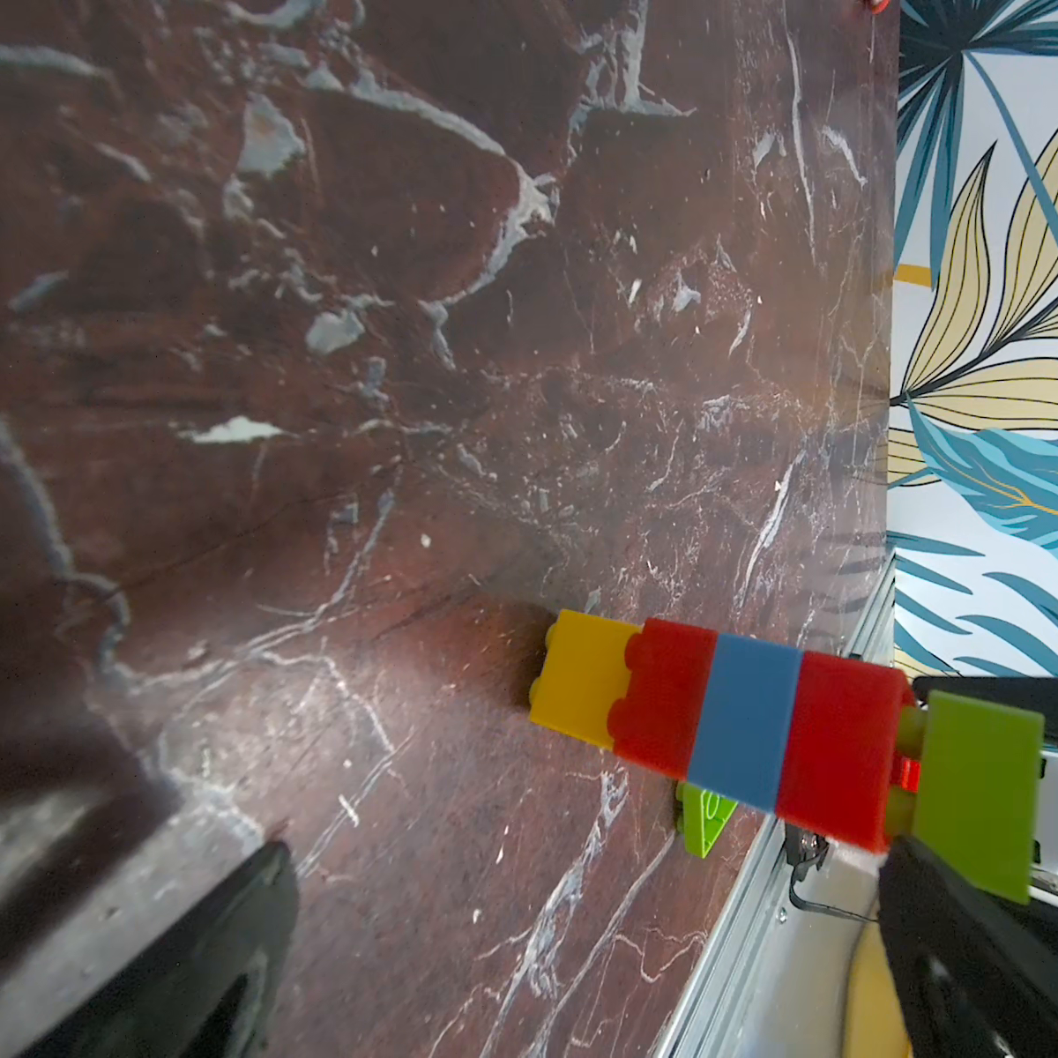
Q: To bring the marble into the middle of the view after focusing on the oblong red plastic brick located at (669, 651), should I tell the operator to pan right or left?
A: Left
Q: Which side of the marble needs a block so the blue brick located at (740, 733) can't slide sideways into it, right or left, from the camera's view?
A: Right
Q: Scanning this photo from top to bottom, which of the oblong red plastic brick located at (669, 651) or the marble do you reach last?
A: The oblong red plastic brick
